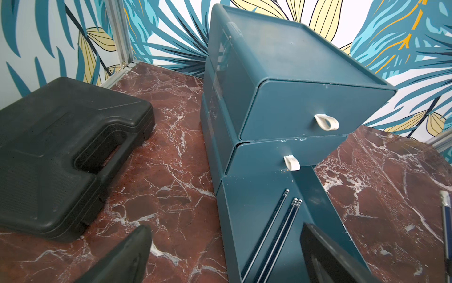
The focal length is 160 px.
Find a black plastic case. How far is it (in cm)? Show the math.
Pixel: (73, 130)
Edge pixels: (43, 237), (86, 83)
Size in pixels = sqrt((86 - 43)^2 + (237 - 83)^2) = 160 px
Real size ≈ 24.9 cm
Distance = focal length * real size / size in pixels = 160 * 24.9 / 160 = 24.9 cm
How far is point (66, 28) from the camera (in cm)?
35.0
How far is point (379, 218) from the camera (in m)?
0.346
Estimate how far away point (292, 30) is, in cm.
25.4
